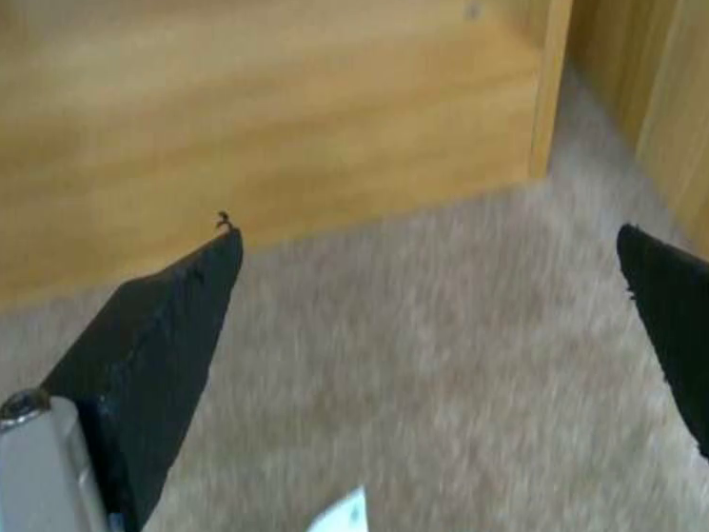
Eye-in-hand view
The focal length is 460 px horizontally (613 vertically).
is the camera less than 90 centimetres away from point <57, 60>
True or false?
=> true
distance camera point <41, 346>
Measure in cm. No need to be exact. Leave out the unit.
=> 38
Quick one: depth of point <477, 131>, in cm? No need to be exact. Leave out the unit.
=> 36
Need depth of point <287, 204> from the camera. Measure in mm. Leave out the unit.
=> 382
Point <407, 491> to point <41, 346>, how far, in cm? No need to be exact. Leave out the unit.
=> 30
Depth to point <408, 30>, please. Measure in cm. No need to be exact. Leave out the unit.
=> 37
